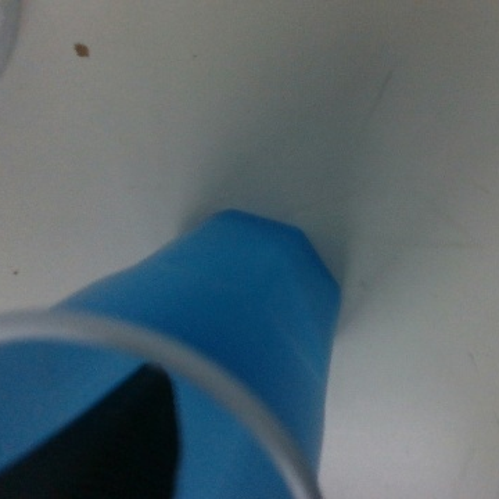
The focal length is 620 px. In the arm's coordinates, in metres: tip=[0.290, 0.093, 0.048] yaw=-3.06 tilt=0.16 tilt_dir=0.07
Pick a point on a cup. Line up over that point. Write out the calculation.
Cup: at (215, 361)
Going straight down, the gripper lands at: (375, 324)
Gap right in the picture ≈ -0.026 m
Gap up in the picture ≈ 0.011 m, ignoring height (the point only appears below the landing spot because of the viewpoint)
Picture right, in the arm's axes = (cos(yaw), sin(yaw)) = (cos(-3.06), sin(-3.06)) = (-0.997, -0.082)
Picture up, in the arm's axes = (-sin(yaw), cos(yaw)) = (0.082, -0.997)
Move = gap right · picture right + gap up · picture up = -0.026 · (-0.997, -0.082) + 0.011 · (0.082, -0.997) = (0.027, -0.009) m
Goal = tip + move = (0.290, 0.093) + (0.027, -0.009) = (0.317, 0.084) m
Distance to move = √(0.027² + (-0.009)²) = 0.028 m
Already lined up (within 0.02 m)? 0.028 ≥ 0.02, so no
